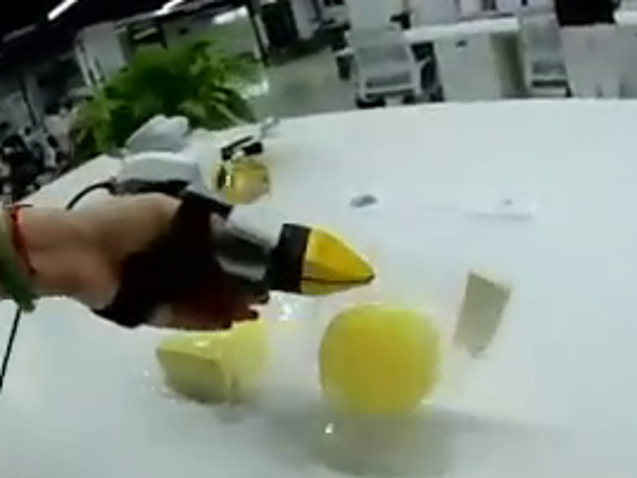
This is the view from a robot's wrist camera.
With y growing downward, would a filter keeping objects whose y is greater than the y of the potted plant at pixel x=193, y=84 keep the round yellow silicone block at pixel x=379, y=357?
Yes

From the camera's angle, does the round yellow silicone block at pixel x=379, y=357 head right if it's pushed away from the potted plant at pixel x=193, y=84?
Yes

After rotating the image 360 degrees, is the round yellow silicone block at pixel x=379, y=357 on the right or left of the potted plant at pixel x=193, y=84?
Right

